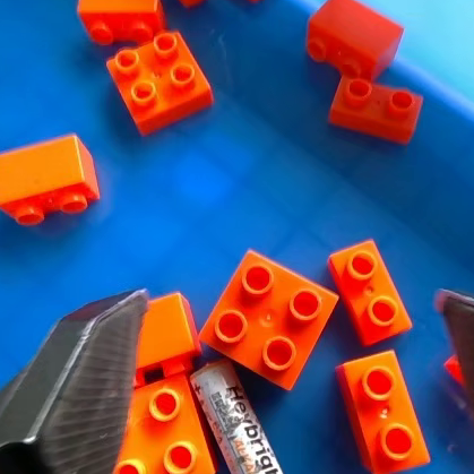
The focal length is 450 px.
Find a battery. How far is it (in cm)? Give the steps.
Position in the image: (244, 458)
Endpoints: (222, 453), (265, 434)
Apparent span = sqrt((265 - 222)**2 + (453 - 434)**2) = 47 px
True span ~ 1.3 cm
Distance = focal length * true span / apparent span = 450 * 1.3 / 47 = 12.4 cm
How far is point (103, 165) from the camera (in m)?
0.165
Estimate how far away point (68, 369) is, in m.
0.066
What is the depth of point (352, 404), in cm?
12.7
